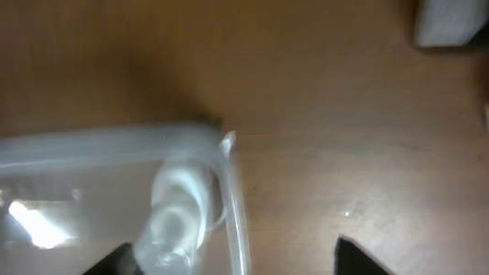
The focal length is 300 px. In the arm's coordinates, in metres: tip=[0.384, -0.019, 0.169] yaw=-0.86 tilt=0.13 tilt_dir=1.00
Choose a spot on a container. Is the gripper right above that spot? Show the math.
Container: at (42, 197)
Where the gripper would land: (232, 128)
Gap right in the picture ≈ -0.189 m
Gap up in the picture ≈ -0.074 m
Picture right, in the arm's axes = (cos(yaw), sin(yaw)) = (cos(-0.86), sin(-0.86)) = (0.652, -0.758)
Picture up, in the arm's axes = (-sin(yaw), cos(yaw)) = (0.758, 0.652)
Move = gap right · picture right + gap up · picture up = -0.189 · (0.652, -0.758) + (-0.074) · (0.758, 0.652) = (-0.179, 0.095) m
Goal = tip + move = (0.384, -0.019) + (-0.179, 0.095) = (0.205, 0.076) m
Length of the move = √((-0.179)² + 0.095²) = 0.203 m
Lined up (within 0.02 m)? 0.203 ≥ 0.02, so no
